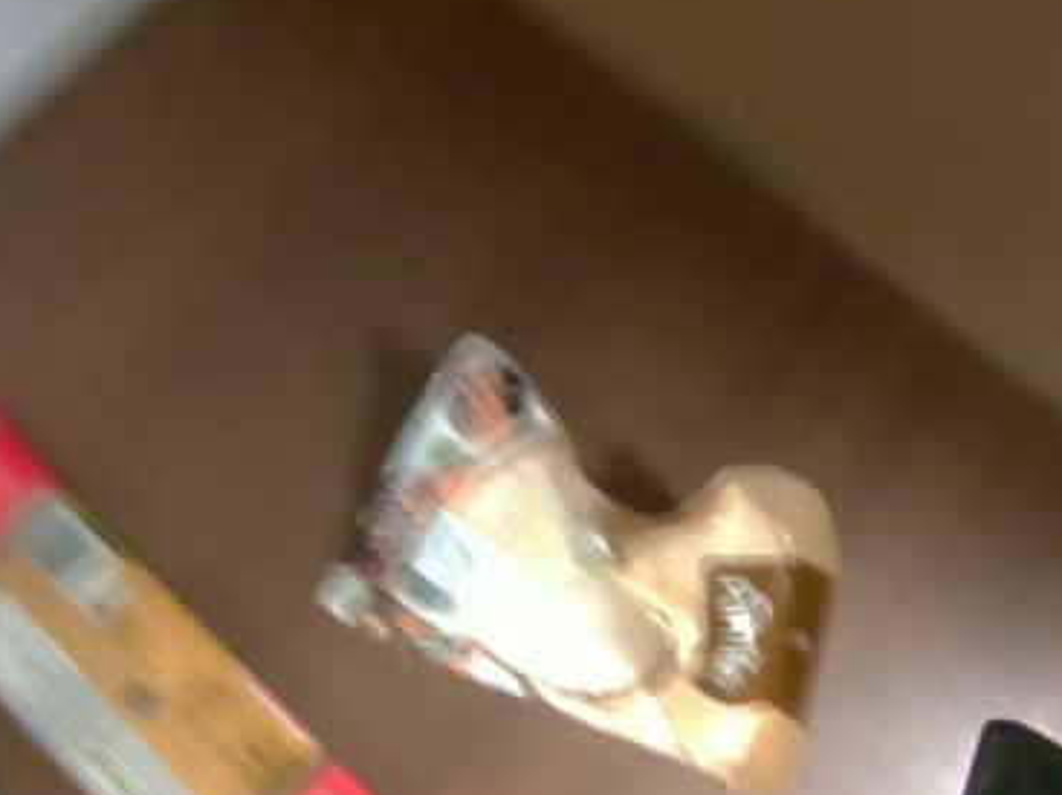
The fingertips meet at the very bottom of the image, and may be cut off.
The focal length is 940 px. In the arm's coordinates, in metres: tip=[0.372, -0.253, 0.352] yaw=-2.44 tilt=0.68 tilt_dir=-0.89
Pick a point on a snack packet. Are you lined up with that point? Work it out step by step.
Snack packet: at (632, 617)
Spot straight below the gripper: (477, 693)
Error right in the image ≈ 0.070 m
Error up in the image ≈ 0.034 m
Image right, in the arm's axes = (cos(yaw), sin(yaw)) = (cos(-2.44), sin(-2.44)) = (-0.764, -0.645)
Image up, in the arm's axes = (-sin(yaw), cos(yaw)) = (0.645, -0.764)
Move = error right × image right + error up × image up = 0.070 × (-0.764, -0.645) + 0.034 × (0.645, -0.764) = (-0.032, -0.071) m
New position = tip + move = (0.372, -0.253) + (-0.032, -0.071) = (0.340, -0.324) m
Length of the move = √((-0.032)² + (-0.071)²) = 0.078 m
Lined up (within 0.02 m)? 0.078 ≥ 0.02, so no
